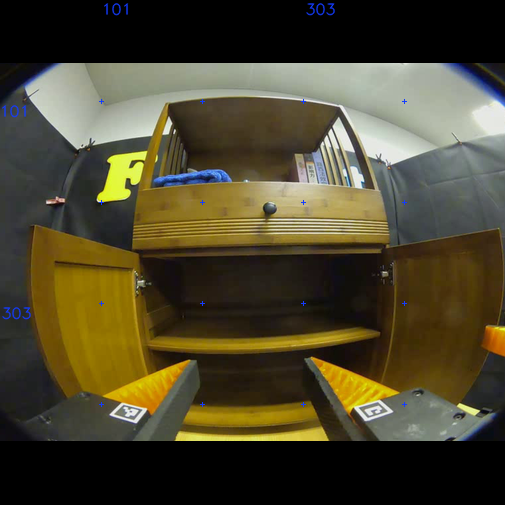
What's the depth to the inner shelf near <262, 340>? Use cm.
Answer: 44.9 cm
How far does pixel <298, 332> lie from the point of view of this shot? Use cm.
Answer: 48.6 cm
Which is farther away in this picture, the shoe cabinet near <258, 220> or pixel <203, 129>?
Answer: pixel <203, 129>
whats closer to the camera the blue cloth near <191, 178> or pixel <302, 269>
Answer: the blue cloth near <191, 178>
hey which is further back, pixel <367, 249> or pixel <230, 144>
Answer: pixel <230, 144>
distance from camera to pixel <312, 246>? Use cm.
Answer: 42.3 cm
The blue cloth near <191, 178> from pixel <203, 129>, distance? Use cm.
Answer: 40.6 cm
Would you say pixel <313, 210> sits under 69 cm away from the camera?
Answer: yes
